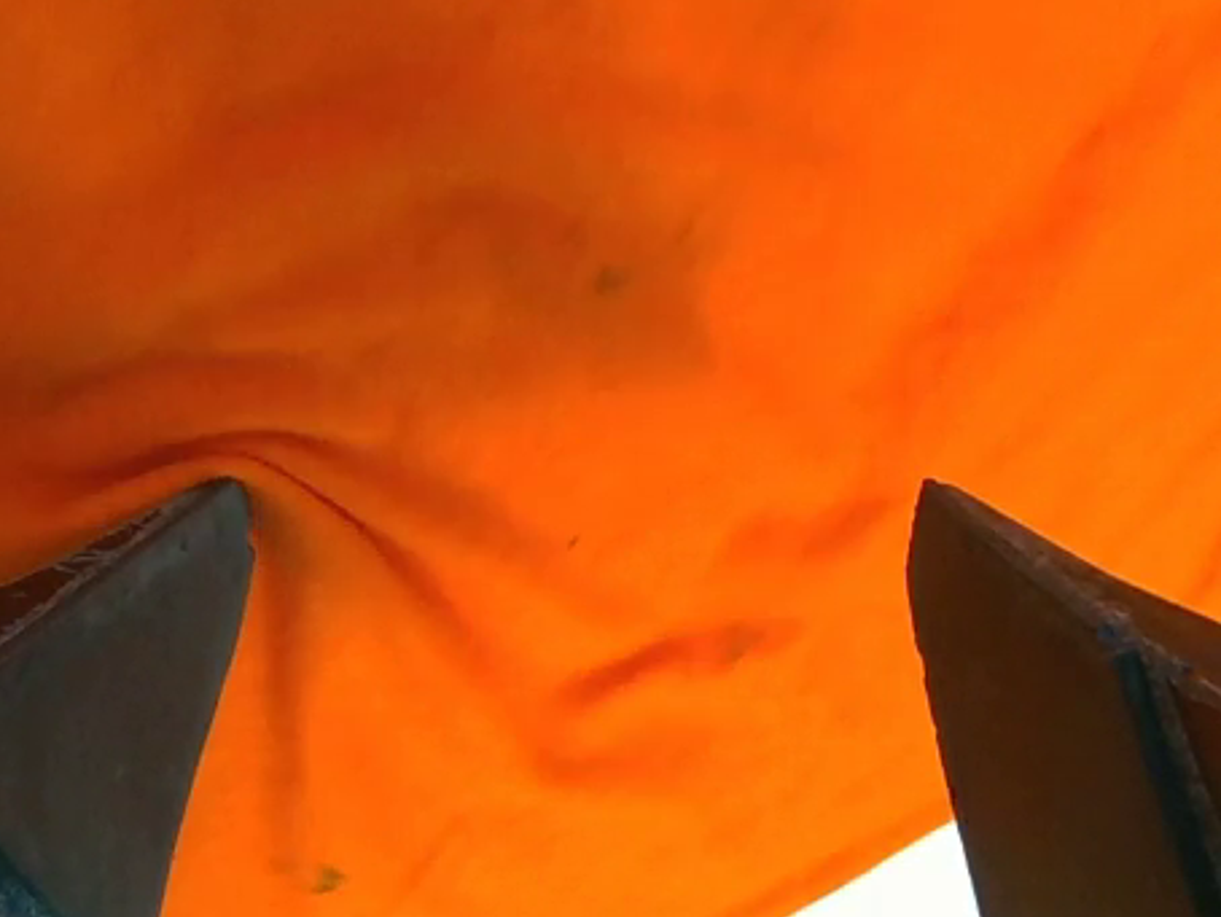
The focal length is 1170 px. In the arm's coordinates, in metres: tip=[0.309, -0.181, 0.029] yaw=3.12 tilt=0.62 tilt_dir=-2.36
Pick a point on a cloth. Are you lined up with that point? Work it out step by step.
Cloth: at (579, 251)
Going straight down, the gripper lands at: (508, 434)
Gap right in the picture ≈ 0.010 m
Gap up in the picture ≈ 0.026 m
Picture right, in the arm's axes = (cos(yaw), sin(yaw)) = (cos(3.12), sin(3.12)) = (-1.000, 0.022)
Picture up, in the arm's axes = (-sin(yaw), cos(yaw)) = (-0.022, -1.000)
Move = gap right · picture right + gap up · picture up = 0.010 · (-1.000, 0.022) + 0.026 · (-0.022, -1.000) = (-0.011, -0.026) m
New position = tip + move = (0.309, -0.181) + (-0.011, -0.026) = (0.298, -0.207) m
Length of the move = √((-0.011)² + (-0.026)²) = 0.028 m
Lined up (within 0.02 m)? 0.028 ≥ 0.02, so no
